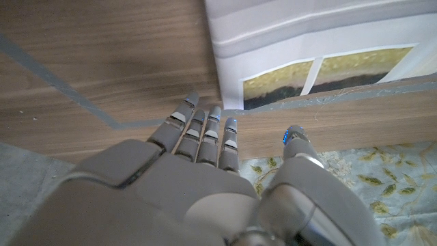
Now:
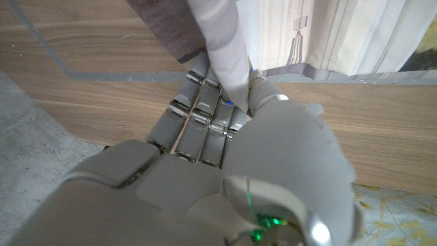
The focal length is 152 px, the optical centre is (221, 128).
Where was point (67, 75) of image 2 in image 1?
[112, 126]
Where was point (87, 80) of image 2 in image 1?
[142, 126]
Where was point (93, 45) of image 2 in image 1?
[170, 94]
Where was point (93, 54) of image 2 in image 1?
[164, 102]
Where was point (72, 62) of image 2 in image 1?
[126, 114]
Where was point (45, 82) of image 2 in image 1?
[70, 137]
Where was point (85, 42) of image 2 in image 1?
[157, 93]
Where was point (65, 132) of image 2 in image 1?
hidden
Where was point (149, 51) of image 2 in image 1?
hidden
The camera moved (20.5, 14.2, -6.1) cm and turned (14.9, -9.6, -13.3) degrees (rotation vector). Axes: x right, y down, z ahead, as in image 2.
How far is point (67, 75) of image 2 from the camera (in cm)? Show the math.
In image 1: (112, 126)
Lens distortion: small
With the camera's turn undone = (112, 126) rotated by (-14.9, 9.6, 13.3) degrees = (144, 144)
Shift in x = 144 - 67 = 77 px
Pixels from centre = 144 - 221 = -77 px
Depth = (focal length × move right - pixels from centre × move ahead) / shift = (152 × 20.5 - (-77) × (-6.1)) / 77 = (3116 - 469.7) / 77 = 2646.3 / 77 = 34.4 cm
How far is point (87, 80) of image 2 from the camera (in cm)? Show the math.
In image 1: (142, 126)
Lens distortion: small
With the camera's turn undone = (142, 126) rotated by (-14.9, 9.6, 13.3) degrees = (169, 150)
Shift in x = 169 - 87 = 82 px
Pixels from centre = 169 - 221 = -52 px
Depth = (focal length × move right - pixels from centre × move ahead) / shift = (152 × 20.5 - (-52) × (-6.1)) / 82 = (3116 - 317.2) / 82 = 2798.8 / 82 = 34.1 cm
